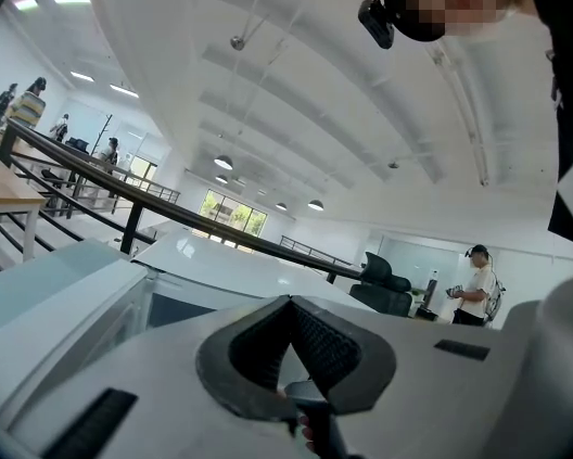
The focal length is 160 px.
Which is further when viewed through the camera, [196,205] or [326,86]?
[196,205]

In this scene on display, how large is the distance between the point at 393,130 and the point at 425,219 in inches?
93.53

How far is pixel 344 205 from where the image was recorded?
5.27m

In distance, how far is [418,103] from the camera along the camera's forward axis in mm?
1699

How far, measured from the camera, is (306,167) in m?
5.06

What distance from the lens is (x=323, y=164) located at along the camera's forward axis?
4.64 meters

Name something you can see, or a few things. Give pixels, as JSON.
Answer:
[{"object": "person", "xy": [476, 285]}]

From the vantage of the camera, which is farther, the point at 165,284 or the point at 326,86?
the point at 326,86

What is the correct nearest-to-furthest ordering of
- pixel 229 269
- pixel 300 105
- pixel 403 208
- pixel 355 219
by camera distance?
pixel 229 269 → pixel 300 105 → pixel 403 208 → pixel 355 219

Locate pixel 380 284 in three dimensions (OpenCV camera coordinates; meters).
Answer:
(0.656, 0.398, 1.033)

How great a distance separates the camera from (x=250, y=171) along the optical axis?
5.57m

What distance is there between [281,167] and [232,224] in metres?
2.56

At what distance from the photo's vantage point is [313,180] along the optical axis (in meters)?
5.63

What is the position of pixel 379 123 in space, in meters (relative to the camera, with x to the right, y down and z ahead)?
(1.775, -2.025, 2.506)

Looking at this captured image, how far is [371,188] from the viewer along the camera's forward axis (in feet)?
15.42

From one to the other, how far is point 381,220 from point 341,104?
125.11 inches

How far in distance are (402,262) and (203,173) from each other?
7.33 meters

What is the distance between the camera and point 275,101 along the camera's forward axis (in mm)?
2943
